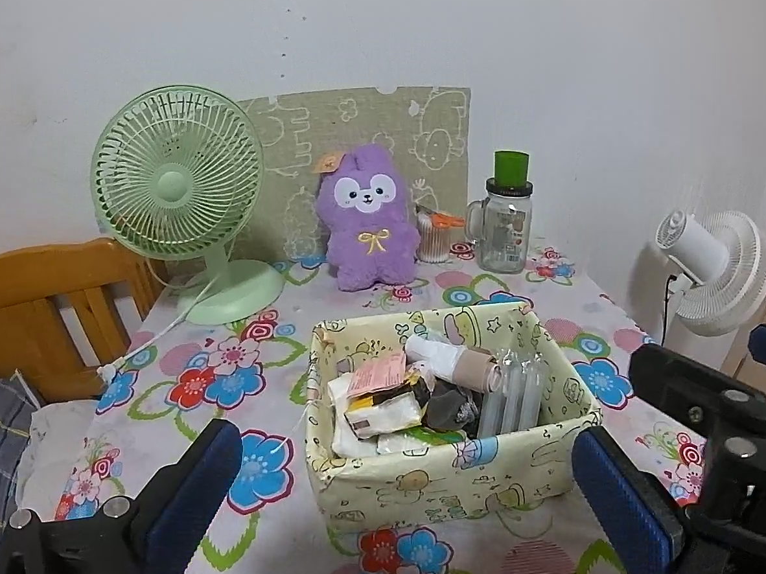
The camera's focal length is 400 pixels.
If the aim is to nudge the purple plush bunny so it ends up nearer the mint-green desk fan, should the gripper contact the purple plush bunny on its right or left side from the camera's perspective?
right
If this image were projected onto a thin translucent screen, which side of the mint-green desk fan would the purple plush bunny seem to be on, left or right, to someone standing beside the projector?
right
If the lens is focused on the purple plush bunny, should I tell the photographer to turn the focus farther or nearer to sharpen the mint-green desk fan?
nearer
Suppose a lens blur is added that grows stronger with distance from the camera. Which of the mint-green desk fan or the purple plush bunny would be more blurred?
the purple plush bunny
